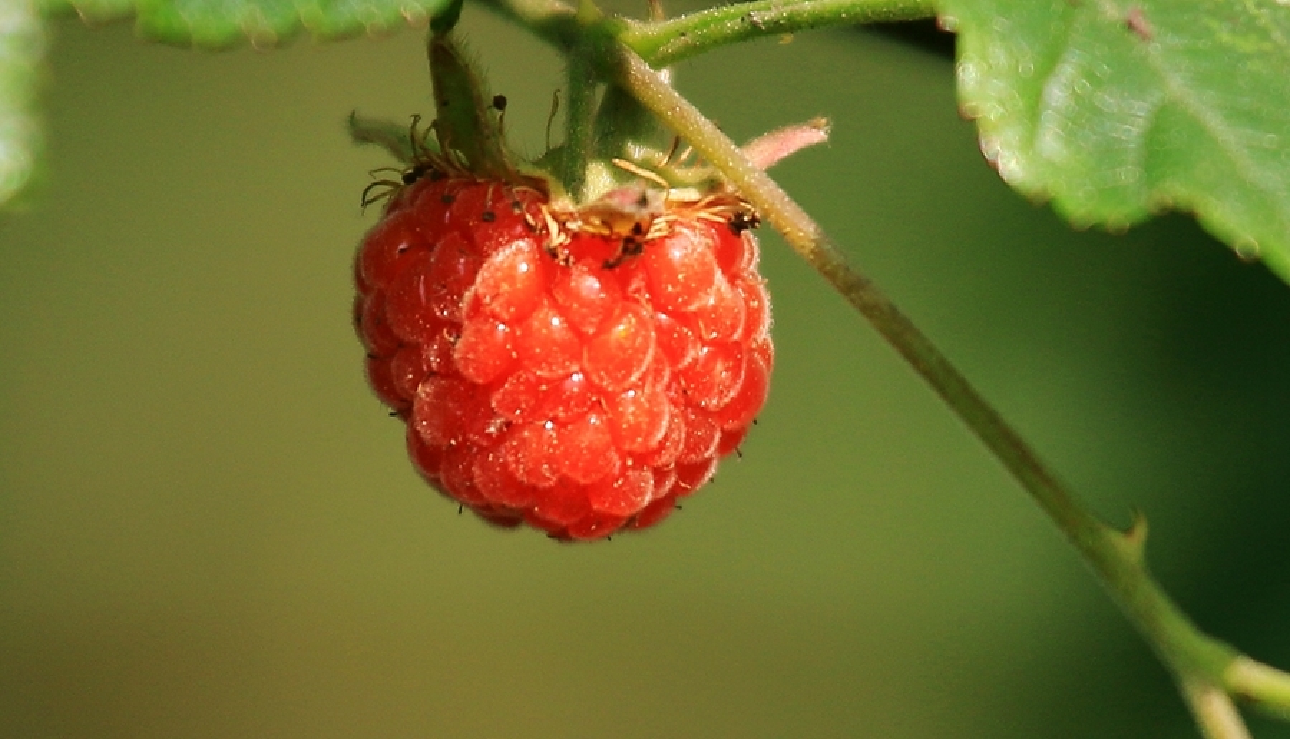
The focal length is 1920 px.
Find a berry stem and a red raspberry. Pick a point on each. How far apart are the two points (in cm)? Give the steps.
Berry stem: pixel (578, 123), depth ≈ 7.2 cm
Red raspberry: pixel (564, 350), depth ≈ 7.3 cm
Offset across the image ≈ 0.9 cm
Depth offset = 7.3 - 7.2 = 0.1 cm
Total distance = sqrt(offset across the image^2 + depth offset^2) = sqrt(0.9^2 + 0.1^2) = 0.9 cm
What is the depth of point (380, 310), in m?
0.076
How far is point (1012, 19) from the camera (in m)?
0.065
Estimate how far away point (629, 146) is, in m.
0.075
